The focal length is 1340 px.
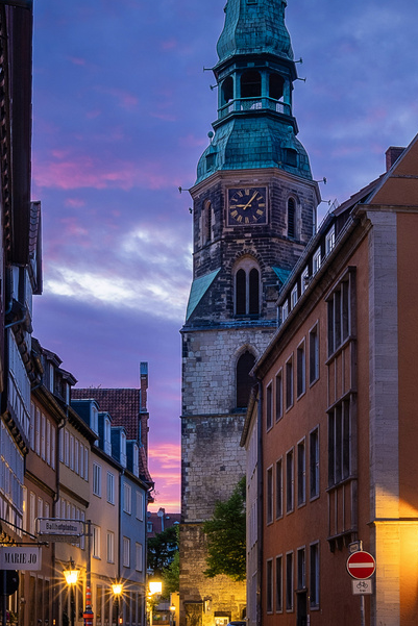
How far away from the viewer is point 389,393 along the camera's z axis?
2645 centimetres

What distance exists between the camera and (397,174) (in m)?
27.4

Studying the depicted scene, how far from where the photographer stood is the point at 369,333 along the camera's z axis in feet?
89.2

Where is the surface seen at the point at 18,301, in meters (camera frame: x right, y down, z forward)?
(-4.69, -0.28, 33.02)

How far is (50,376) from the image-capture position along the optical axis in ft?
159

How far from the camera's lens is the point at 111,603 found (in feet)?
210

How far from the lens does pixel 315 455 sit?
117 feet

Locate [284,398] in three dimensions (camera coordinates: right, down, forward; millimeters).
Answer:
(2382, 2713, 42707)

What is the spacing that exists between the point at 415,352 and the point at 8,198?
8.83m

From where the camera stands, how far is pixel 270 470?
1821 inches

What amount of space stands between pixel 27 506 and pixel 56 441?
761 centimetres

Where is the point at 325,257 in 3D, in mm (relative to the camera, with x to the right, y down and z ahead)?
(2989, -1414, 34467)

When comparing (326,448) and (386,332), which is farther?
(326,448)

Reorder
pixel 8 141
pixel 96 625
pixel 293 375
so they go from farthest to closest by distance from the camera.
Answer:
pixel 96 625 → pixel 293 375 → pixel 8 141

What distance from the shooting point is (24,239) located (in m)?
32.0

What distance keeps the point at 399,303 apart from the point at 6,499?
11273mm

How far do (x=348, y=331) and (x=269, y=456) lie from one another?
1751 cm

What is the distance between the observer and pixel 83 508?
5638 centimetres

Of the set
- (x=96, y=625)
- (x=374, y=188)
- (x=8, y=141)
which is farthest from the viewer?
(x=96, y=625)

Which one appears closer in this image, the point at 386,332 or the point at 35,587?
the point at 386,332

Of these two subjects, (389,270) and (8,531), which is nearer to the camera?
(389,270)

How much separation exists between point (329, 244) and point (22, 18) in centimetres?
1396

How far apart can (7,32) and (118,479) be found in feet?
163
